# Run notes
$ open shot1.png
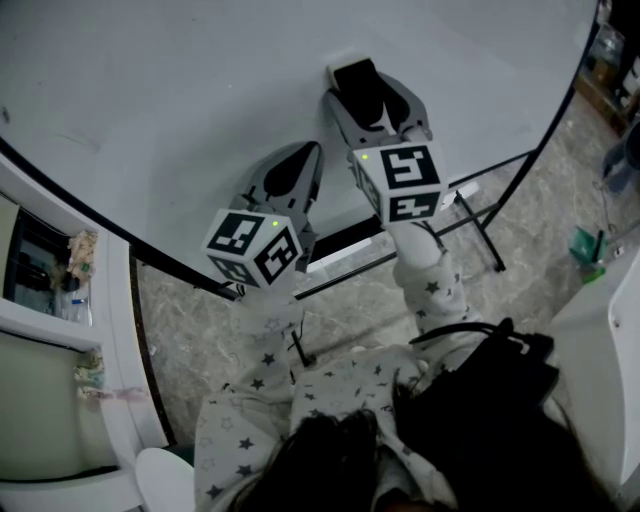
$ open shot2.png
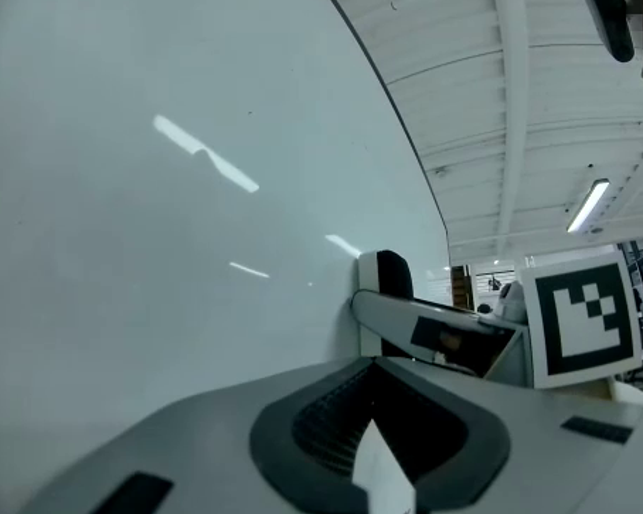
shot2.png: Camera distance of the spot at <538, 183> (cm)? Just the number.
161

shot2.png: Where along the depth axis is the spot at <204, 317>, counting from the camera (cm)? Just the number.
10

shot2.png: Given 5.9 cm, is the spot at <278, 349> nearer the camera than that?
No.

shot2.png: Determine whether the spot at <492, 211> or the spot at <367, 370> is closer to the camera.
spot at <367, 370>

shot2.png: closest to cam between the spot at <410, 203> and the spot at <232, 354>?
spot at <232, 354>

